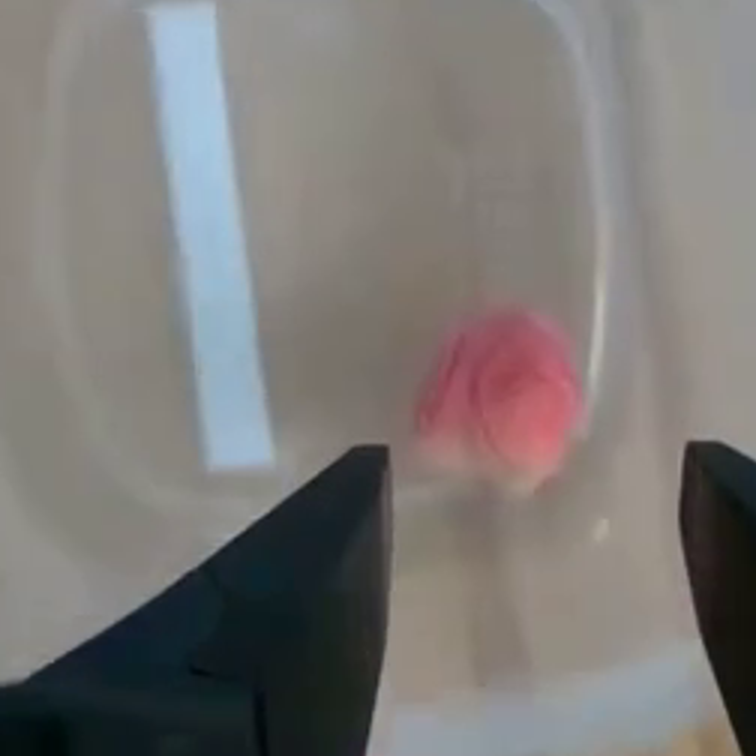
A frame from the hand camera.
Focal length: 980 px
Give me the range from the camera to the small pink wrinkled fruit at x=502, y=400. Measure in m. 0.194
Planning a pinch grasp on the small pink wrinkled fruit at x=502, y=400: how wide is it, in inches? 1.2
